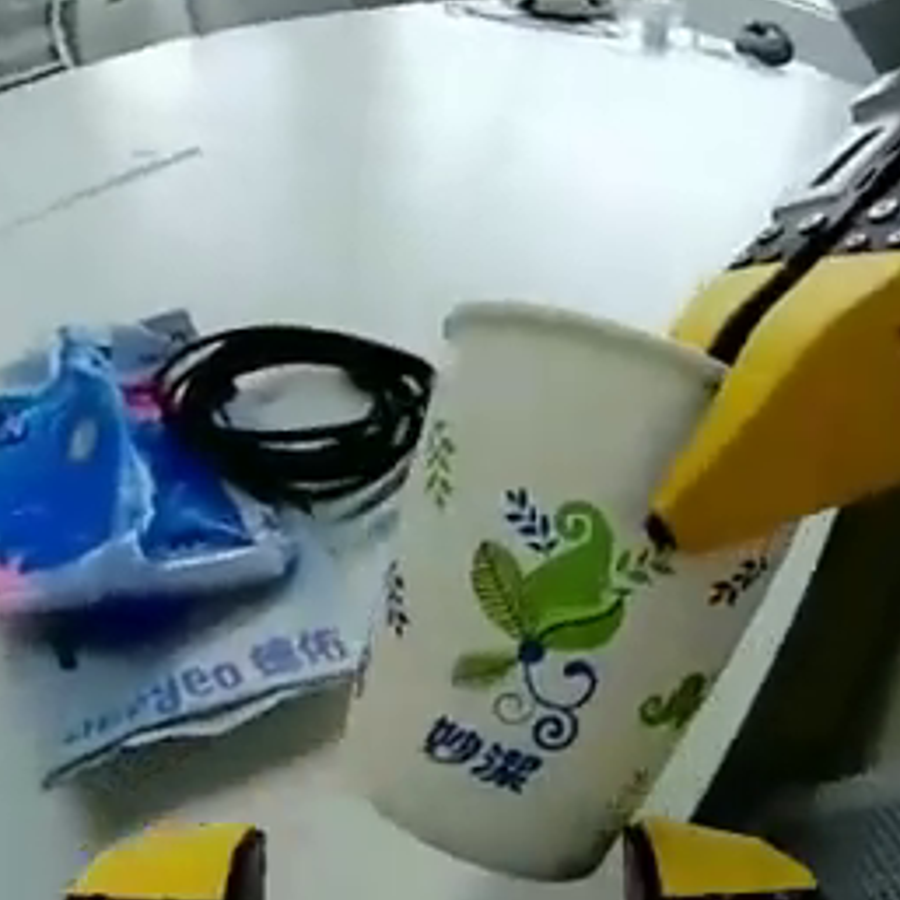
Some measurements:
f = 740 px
To fit around the white paper cup at 544,653, the fingers should spread 53 millimeters.
Measured from the camera, the white paper cup at 544,653 is 98 millimeters away.
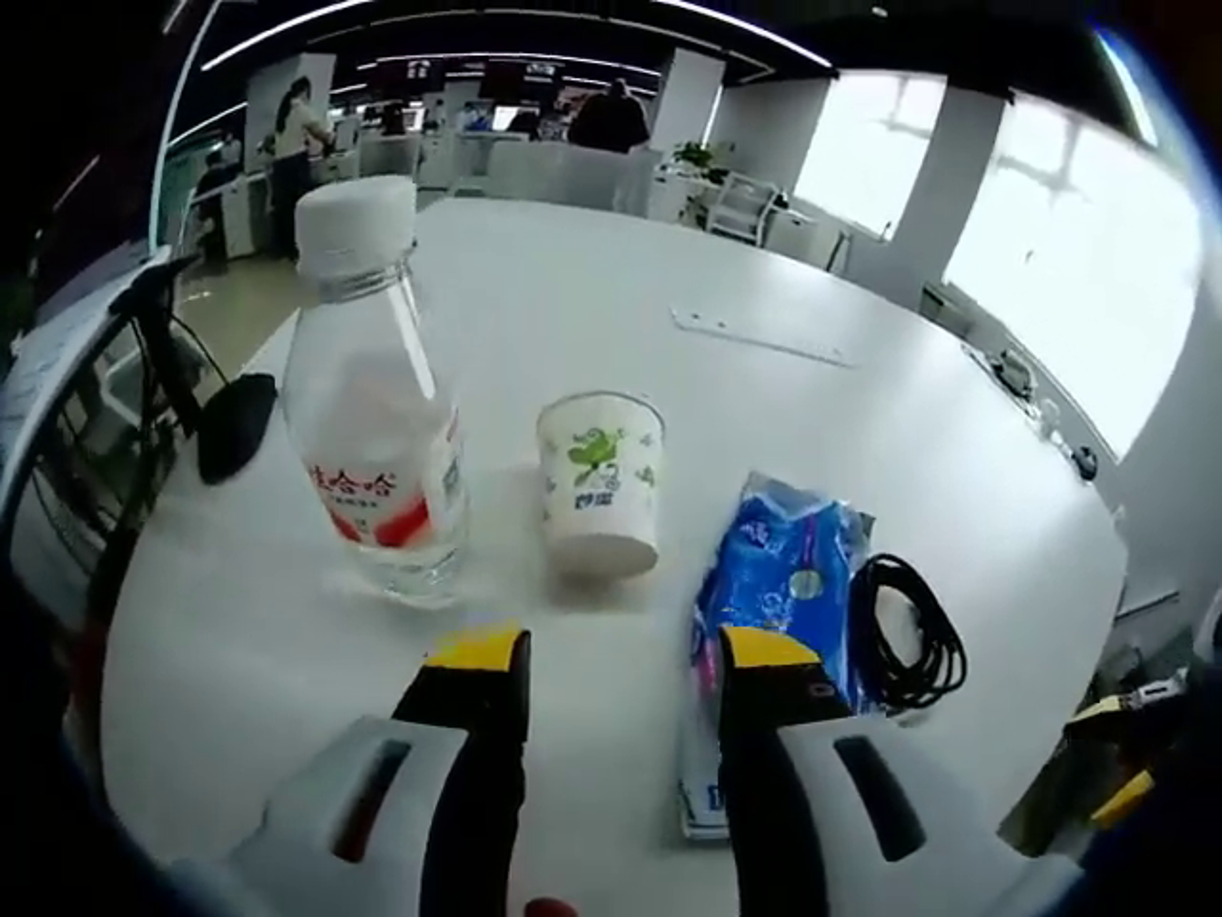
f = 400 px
To fit around the paper cup at 600,438, the fingers should spread 53 millimeters.
Measured from the camera, the paper cup at 600,438 is 189 millimeters away.
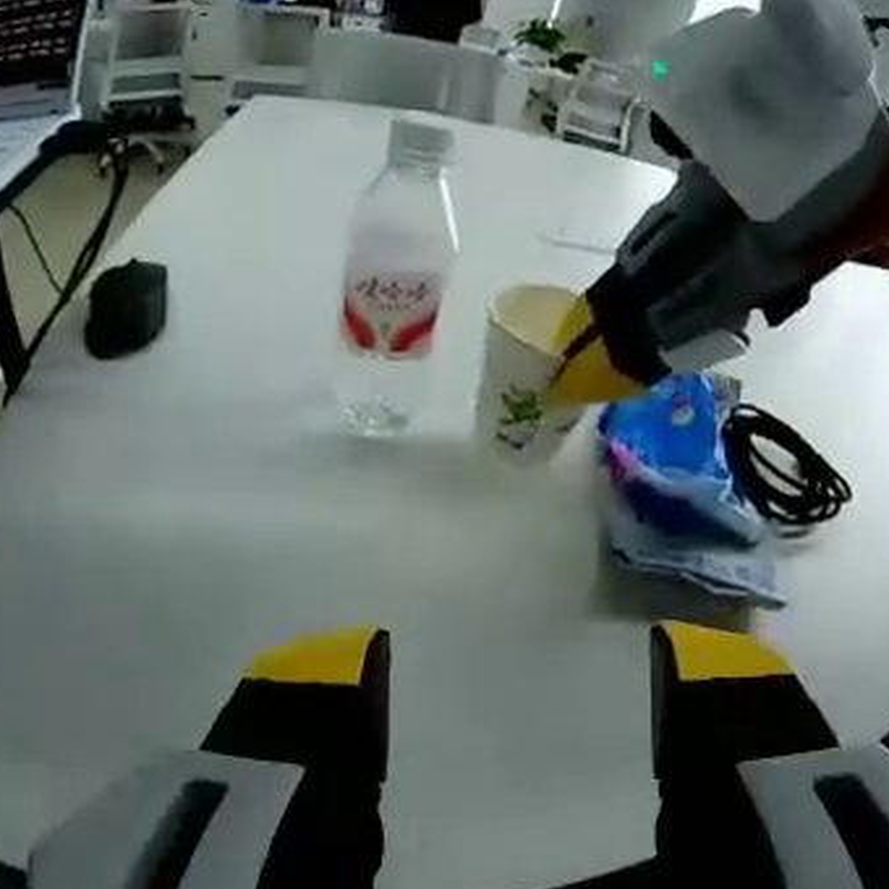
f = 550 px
To fit around the bottle at 403,236, the fingers should spread 45 millimeters.
Measured from the camera, the bottle at 403,236 is 233 millimeters away.
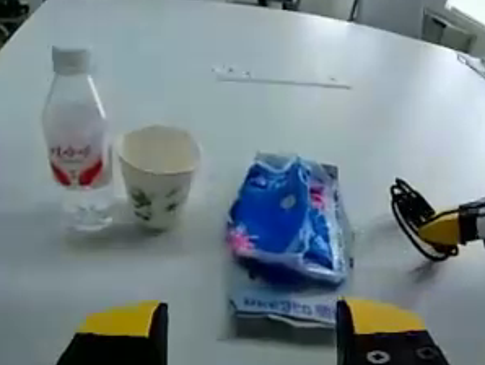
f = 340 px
Measured from the camera, the blue plastic packet at 287,220 is 319 millimeters away.
